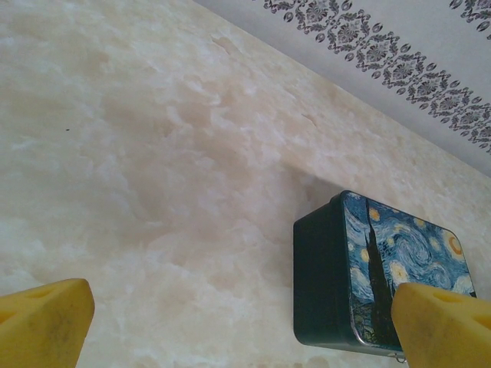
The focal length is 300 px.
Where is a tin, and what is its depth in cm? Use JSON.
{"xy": [383, 261], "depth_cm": 25.9}
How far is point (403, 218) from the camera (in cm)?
30.0
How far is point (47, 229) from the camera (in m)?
0.216
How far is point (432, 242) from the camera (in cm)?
30.5
